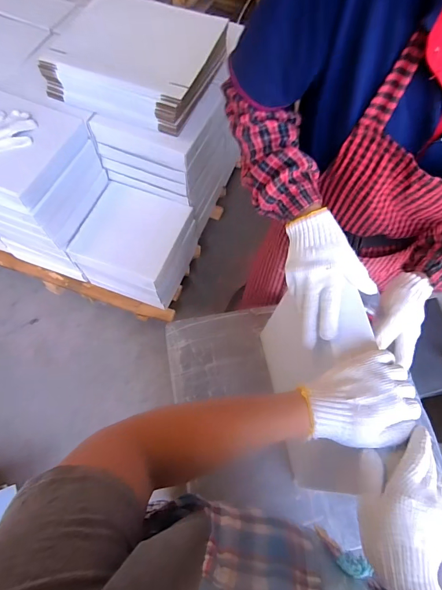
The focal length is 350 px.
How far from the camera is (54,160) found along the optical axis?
1078mm

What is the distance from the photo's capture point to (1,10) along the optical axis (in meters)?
1.37

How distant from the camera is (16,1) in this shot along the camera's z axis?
1386 millimetres

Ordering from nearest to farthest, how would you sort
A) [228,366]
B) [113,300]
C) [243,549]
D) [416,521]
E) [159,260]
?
[243,549] < [416,521] < [228,366] < [159,260] < [113,300]

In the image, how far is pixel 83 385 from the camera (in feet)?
4.24

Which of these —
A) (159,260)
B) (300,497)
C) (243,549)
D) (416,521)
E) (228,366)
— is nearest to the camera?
(243,549)

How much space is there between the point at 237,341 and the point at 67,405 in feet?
2.70

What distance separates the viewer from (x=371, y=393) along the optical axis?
0.37m

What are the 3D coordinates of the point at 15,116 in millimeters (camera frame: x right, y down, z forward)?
(-590, -509, 1086)

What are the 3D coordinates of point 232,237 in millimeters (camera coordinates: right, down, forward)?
(49, -235, 1511)

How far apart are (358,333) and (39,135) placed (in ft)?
3.50

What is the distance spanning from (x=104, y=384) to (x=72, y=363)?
156 millimetres

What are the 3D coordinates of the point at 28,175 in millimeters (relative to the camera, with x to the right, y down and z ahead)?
(-536, -329, 1038)

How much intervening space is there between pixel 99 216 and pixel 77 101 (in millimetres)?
336

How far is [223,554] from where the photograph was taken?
19.3 cm

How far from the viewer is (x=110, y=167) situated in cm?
125.0

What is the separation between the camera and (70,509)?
0.21 metres

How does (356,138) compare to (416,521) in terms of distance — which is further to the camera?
(356,138)

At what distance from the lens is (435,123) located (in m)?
0.40

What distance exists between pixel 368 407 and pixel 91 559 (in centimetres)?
29.3

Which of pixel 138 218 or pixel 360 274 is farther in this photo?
pixel 138 218

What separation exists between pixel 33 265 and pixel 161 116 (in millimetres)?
762

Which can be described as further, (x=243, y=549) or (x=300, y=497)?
(x=300, y=497)
